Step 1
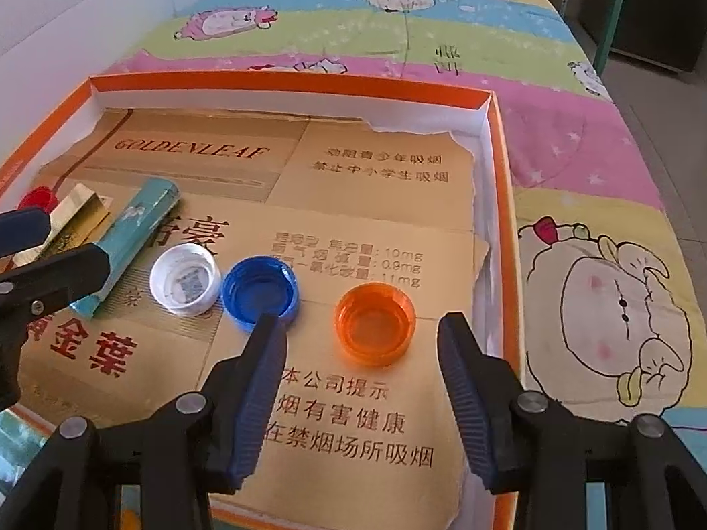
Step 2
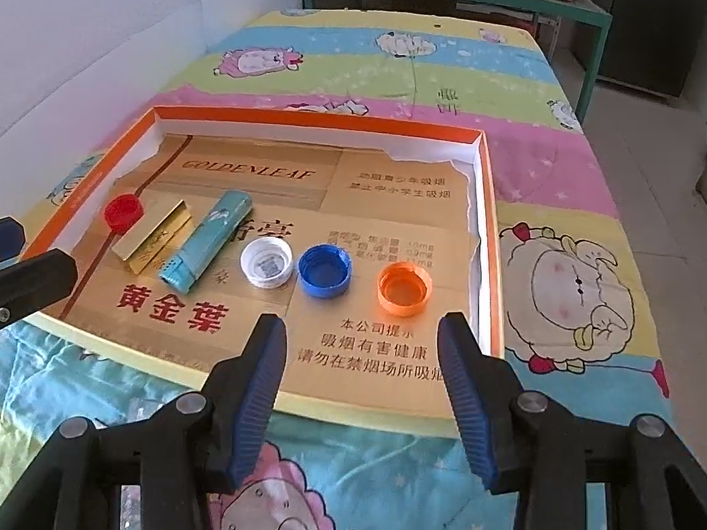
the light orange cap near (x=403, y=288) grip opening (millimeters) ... 31
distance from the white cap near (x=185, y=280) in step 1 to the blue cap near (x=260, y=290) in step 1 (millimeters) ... 35
